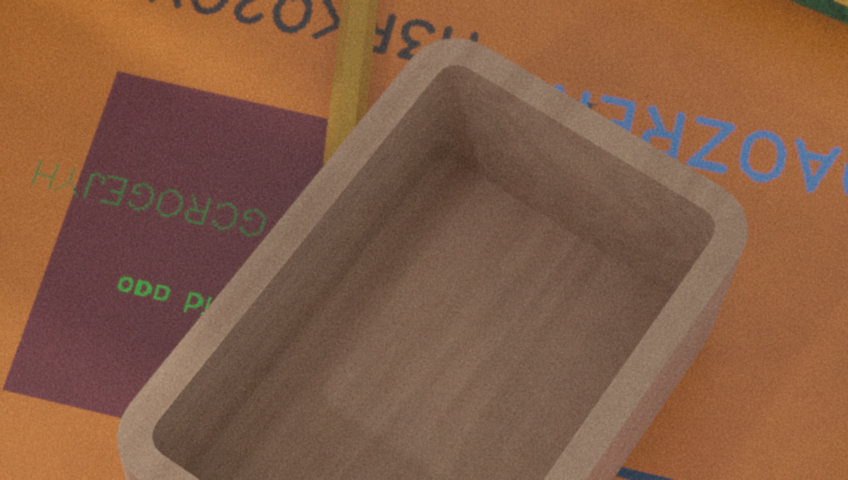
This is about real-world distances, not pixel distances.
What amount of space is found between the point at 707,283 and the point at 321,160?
10.5 centimetres

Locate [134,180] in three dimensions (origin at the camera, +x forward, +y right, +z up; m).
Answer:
(0.474, -0.067, 0.014)

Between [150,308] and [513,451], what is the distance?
3.45 inches

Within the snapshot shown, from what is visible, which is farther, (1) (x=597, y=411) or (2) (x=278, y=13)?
(2) (x=278, y=13)

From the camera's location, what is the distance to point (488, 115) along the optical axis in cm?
45.0

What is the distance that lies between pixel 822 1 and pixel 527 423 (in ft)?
0.435

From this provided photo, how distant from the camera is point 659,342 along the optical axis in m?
0.411

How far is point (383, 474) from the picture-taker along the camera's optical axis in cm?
44.1

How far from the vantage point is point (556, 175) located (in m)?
0.452

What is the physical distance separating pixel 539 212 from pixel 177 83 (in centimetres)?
9.2

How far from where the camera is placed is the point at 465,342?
456 millimetres

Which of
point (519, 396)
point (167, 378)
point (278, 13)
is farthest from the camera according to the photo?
point (278, 13)

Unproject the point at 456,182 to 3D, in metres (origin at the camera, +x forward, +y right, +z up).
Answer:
(0.474, 0.008, 0.013)

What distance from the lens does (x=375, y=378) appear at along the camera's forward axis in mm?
451

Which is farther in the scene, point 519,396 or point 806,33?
point 806,33

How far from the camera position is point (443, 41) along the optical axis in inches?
17.39

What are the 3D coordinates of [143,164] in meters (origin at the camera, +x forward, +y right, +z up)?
(0.476, -0.065, 0.018)

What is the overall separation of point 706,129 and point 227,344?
5.43 inches

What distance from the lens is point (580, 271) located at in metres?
0.465

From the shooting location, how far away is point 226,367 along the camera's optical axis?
0.420m

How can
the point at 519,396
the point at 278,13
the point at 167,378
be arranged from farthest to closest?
the point at 278,13 > the point at 519,396 > the point at 167,378

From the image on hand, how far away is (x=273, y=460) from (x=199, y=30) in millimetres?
113

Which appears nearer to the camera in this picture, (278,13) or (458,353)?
(458,353)
